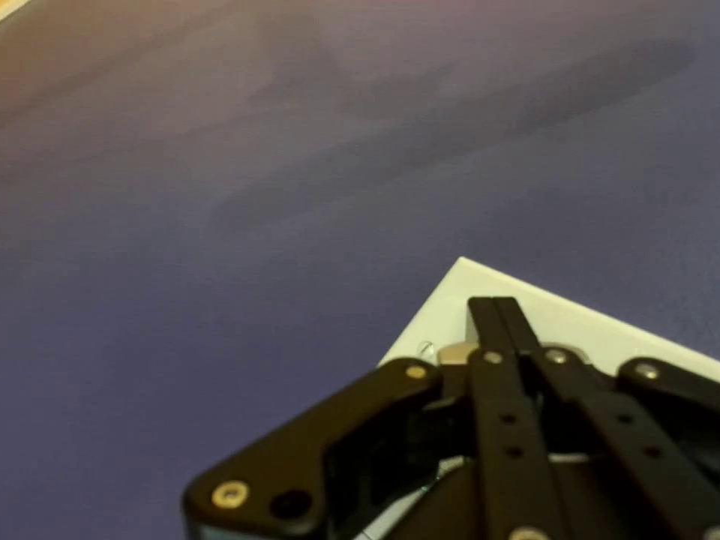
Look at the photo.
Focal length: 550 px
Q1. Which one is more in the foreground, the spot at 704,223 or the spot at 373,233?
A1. the spot at 704,223

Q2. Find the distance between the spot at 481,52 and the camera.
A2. about 31.3 cm

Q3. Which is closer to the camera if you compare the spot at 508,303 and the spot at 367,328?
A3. the spot at 508,303

